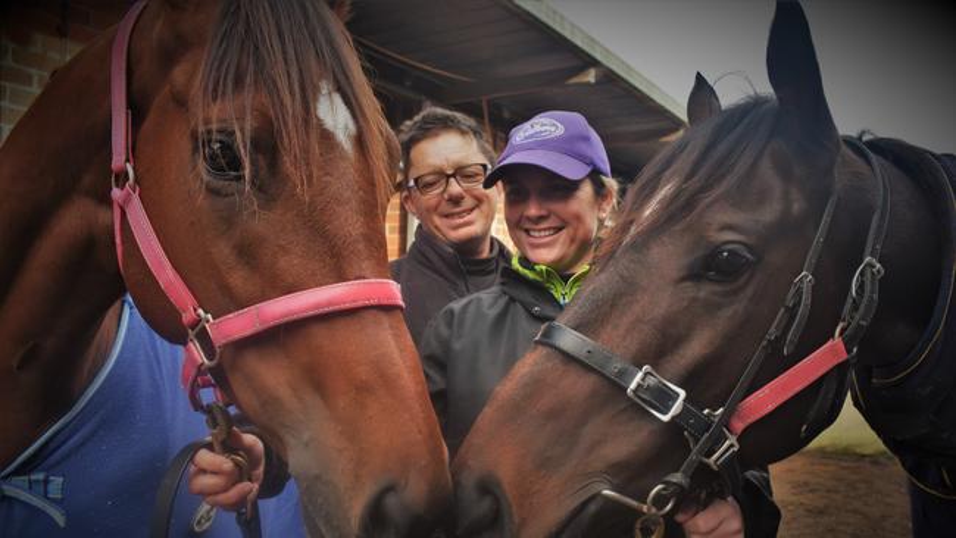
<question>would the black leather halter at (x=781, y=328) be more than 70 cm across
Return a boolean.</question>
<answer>False</answer>
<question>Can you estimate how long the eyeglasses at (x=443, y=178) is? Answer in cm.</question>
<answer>About 15.5 cm.</answer>
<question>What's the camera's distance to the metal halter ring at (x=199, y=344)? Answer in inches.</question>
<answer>About 26.4 in.</answer>
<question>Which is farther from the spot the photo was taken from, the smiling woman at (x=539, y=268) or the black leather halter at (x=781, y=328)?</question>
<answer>The smiling woman.</answer>
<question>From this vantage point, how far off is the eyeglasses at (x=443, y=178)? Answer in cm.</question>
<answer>About 127.0 cm.</answer>
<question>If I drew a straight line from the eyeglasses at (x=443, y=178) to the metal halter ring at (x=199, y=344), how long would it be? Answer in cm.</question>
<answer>About 68.3 cm.</answer>
